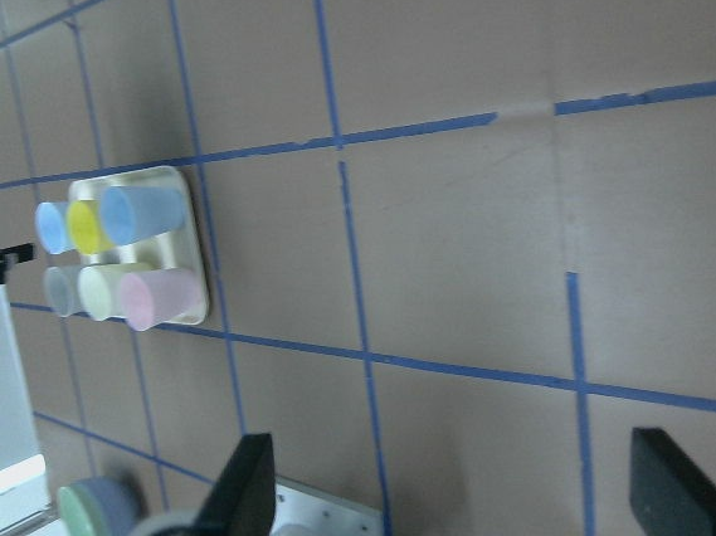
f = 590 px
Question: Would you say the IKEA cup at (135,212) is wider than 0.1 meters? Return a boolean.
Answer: false

